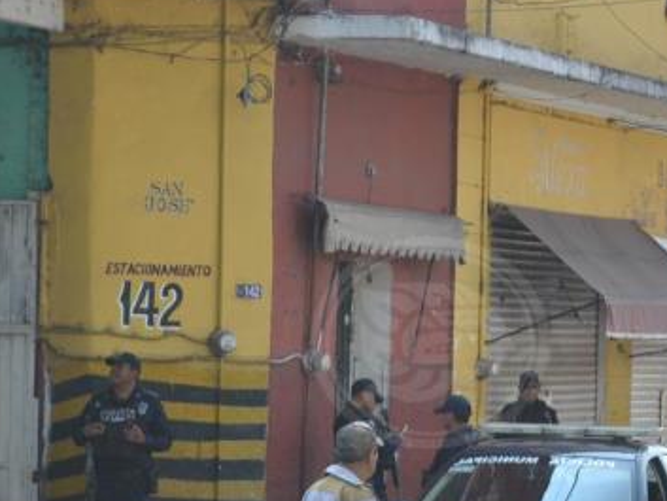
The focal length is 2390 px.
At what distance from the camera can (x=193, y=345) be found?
19214 millimetres

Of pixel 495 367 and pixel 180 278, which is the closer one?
pixel 180 278

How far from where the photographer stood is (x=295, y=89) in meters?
20.1

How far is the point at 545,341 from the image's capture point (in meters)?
24.9

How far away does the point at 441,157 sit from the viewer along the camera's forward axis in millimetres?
22404

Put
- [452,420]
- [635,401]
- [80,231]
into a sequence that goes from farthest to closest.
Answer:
[635,401], [452,420], [80,231]

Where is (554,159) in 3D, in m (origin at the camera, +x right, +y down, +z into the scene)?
(2.30, -0.94, 24.79)

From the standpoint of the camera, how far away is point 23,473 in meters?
19.0

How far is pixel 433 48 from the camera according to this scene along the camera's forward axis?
2043 cm

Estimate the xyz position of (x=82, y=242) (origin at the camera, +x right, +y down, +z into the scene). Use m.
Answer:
(-1.96, -0.06, 18.82)

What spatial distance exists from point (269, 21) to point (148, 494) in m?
4.04

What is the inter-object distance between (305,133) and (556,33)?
493 cm

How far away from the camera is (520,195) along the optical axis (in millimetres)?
24011

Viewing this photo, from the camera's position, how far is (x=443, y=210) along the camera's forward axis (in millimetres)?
22415

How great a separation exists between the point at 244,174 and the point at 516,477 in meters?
4.53

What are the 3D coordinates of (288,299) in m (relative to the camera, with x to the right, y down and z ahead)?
(-0.38, 0.41, 19.98)

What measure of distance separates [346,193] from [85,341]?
3.12m

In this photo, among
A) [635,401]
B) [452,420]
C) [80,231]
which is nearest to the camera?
[80,231]

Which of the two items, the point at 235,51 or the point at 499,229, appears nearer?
the point at 235,51

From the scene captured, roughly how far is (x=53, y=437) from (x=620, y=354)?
924 cm

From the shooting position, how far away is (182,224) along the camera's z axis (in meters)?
19.2

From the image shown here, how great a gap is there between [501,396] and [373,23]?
566cm

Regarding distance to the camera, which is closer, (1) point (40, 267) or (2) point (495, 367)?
(1) point (40, 267)
